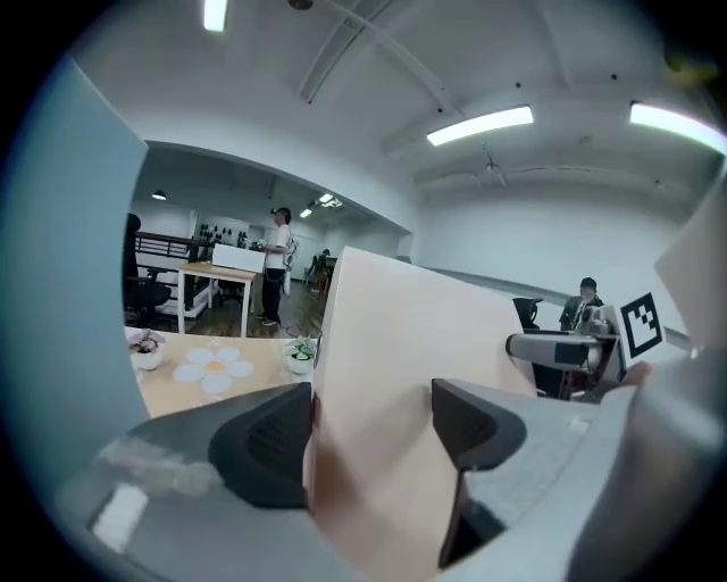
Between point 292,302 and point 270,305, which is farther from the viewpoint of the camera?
point 292,302

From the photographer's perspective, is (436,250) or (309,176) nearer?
(309,176)

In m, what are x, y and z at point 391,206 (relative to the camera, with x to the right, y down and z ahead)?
(0.398, -1.639, 2.892)

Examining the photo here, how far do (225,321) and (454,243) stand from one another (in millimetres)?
3761

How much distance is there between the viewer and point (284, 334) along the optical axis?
2166mm

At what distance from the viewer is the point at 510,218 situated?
2.006 meters

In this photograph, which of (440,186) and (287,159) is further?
(440,186)

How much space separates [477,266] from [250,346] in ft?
9.600

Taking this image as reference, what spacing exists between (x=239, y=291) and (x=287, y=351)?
10.389 feet

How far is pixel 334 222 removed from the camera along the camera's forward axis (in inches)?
224.16

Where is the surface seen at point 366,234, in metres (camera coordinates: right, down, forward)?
(-0.089, -1.814, 4.865)

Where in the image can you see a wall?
[57,340]

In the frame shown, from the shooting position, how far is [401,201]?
298.3 centimetres

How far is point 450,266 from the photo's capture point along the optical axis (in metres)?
2.805

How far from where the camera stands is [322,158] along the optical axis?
6.651 feet

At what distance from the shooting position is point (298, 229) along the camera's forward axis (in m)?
5.336

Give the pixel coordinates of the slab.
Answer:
(398, 374)

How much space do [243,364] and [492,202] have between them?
11.099 ft

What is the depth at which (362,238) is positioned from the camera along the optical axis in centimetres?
499.3
